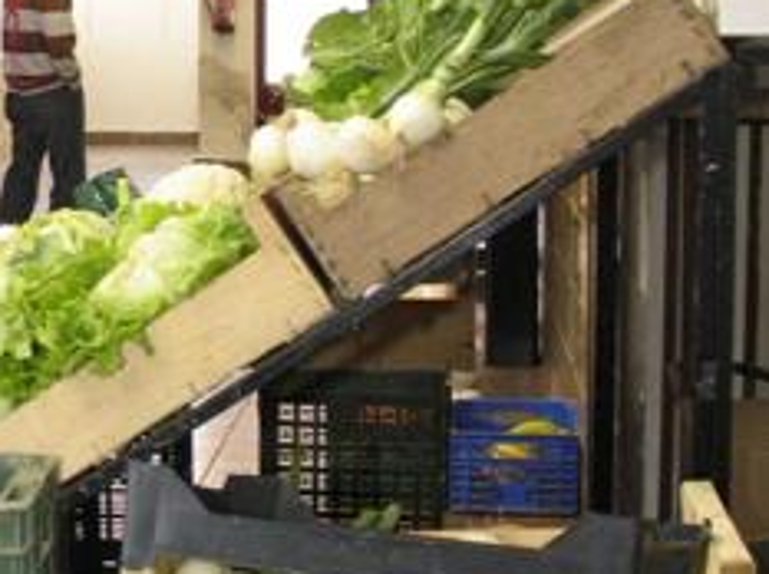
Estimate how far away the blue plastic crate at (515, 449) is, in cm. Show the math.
Endpoints: (448, 456), (583, 456)
Actual span ≈ 25.7 cm
Apparent span = 583 − 448 = 135 px
Focal length ≈ 2180 px
Distance from the camera = focal length × actual span / apparent span = 2180 × 25.7 / 135 = 415.0 cm
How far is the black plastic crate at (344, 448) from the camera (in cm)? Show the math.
Endpoints: (260, 448), (450, 448)
Actual span ≈ 33.7 cm
Apparent span = 450 − 260 = 190 px
Distance from the camera = focal length × actual span / apparent span = 2180 × 33.7 / 190 = 386.7 cm
